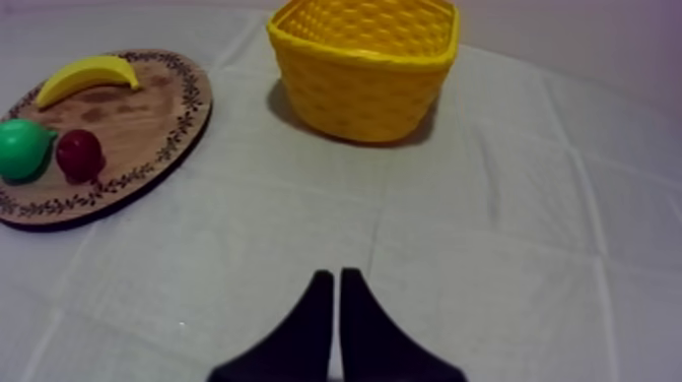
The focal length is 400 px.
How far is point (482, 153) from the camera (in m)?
0.407
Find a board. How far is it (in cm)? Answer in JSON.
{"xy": [153, 113], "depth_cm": 39.2}
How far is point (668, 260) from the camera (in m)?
0.332
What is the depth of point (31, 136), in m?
0.296
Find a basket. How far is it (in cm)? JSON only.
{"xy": [365, 76], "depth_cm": 32.1}
